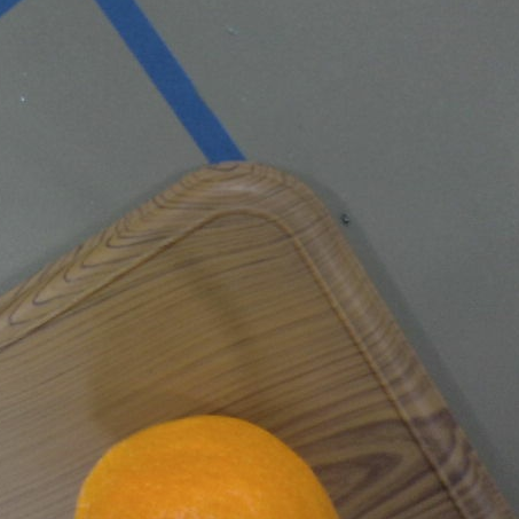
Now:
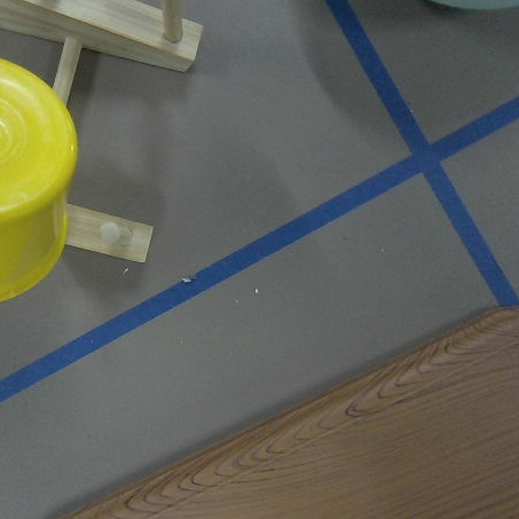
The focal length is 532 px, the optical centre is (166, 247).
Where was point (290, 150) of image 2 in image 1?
out of view
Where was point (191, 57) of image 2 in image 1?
out of view
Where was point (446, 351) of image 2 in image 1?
[108, 244]
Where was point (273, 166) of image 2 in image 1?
out of view
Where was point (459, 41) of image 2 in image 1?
out of view
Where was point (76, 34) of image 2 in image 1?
out of view
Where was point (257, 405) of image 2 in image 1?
out of view
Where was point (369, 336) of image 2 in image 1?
[17, 234]
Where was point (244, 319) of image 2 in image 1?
out of view
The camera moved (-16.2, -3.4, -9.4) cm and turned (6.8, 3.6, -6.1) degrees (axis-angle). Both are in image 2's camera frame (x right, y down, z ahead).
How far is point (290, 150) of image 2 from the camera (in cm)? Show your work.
Same point in image 1: out of view, so can't triangulate
Estimated depth ≈ 27.1 cm
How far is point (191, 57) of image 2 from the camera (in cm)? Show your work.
Same point in image 1: out of view, so can't triangulate
Estimated depth ≈ 25.6 cm
